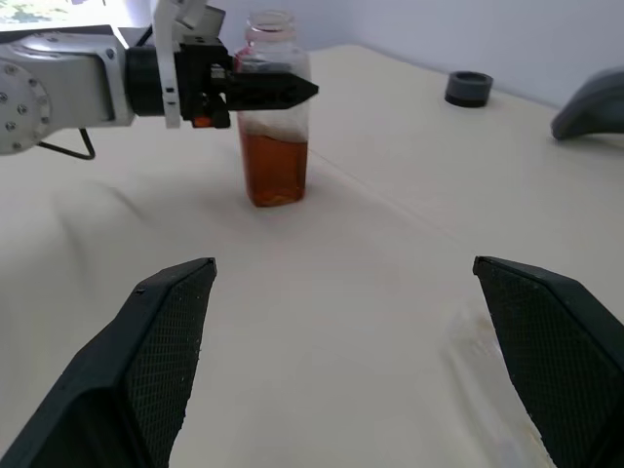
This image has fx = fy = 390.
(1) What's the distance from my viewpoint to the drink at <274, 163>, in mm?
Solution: 339 millimeters.
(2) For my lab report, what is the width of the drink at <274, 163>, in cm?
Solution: 5.6 centimeters.
